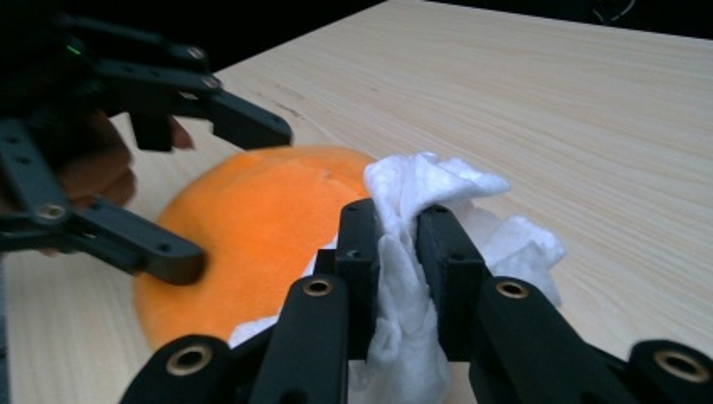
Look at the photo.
### I need the depth offset of the spot at pixel (661, 96) relative to the wipe located at (421, 201), please. Answer in cm. Leave out the unit.
19.9

### Check which of the spot at pixel (575, 303) and the toy located at (253, 236) is farther from the camera.
spot at pixel (575, 303)

### Find the depth of the spot at pixel (79, 142). Answer in cm. Leave out the unit.
16.9

### depth from camera for the spot at pixel (105, 152)
Answer in cm. Leave out the unit.
17.7

